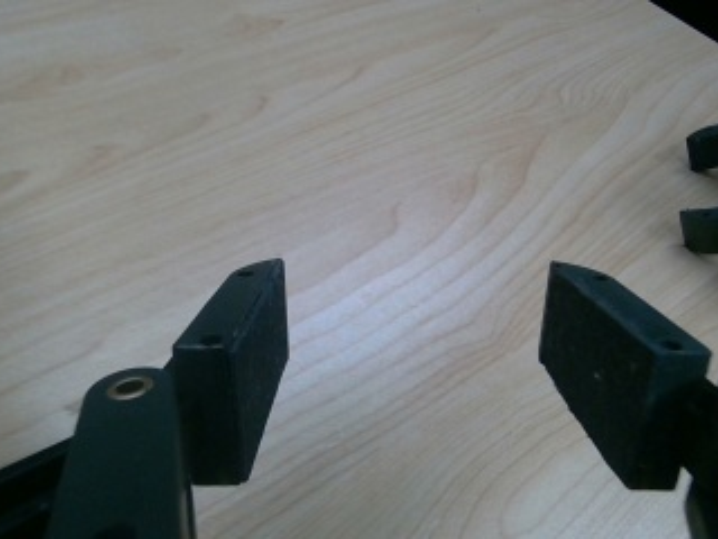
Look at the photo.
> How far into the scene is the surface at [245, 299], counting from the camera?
8.6 cm
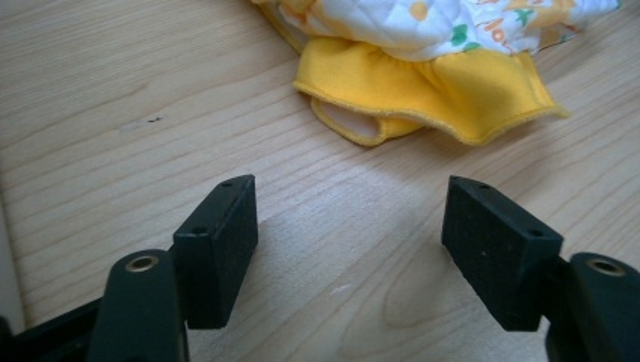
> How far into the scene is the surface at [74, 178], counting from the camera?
11.5 cm
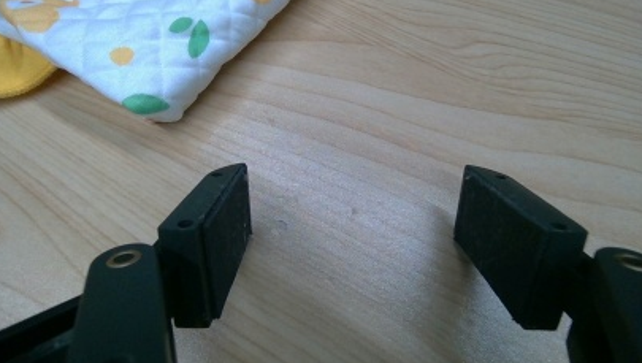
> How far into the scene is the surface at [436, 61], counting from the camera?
13.9 cm
